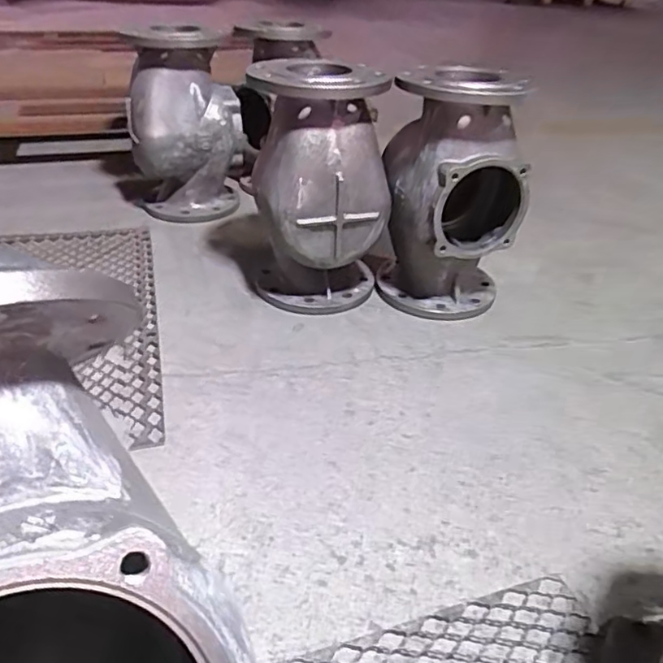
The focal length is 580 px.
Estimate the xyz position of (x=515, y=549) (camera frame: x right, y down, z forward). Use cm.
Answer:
(19.2, 22.8, 60.4)

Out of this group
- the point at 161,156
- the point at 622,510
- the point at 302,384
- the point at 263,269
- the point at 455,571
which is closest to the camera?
the point at 455,571

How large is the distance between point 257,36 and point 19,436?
111.0 cm

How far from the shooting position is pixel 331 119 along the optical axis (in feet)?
2.710

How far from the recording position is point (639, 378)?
2.763 feet

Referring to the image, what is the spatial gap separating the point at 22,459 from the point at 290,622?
0.360m

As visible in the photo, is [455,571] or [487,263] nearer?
[455,571]

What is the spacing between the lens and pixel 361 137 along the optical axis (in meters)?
0.829

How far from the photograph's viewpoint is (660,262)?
109.8 cm

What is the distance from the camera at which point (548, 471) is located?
692mm

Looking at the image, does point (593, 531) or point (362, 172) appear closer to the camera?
point (593, 531)

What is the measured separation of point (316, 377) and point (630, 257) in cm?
70.3

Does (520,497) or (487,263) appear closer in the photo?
(520,497)

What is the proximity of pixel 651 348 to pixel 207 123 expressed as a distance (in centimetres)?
91.4

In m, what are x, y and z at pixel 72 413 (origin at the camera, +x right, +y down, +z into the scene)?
(-0.133, 0.042, 0.296)

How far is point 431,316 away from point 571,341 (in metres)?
0.223

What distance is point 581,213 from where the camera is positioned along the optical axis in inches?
49.87

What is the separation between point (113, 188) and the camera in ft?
4.583

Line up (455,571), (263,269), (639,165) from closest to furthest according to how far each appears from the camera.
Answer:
(455,571) → (263,269) → (639,165)

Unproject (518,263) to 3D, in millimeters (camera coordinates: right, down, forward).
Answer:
(364, -132, 1123)

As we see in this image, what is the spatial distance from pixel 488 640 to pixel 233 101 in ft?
3.472

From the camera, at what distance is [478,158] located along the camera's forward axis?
80.8cm

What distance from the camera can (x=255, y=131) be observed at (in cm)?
138.5
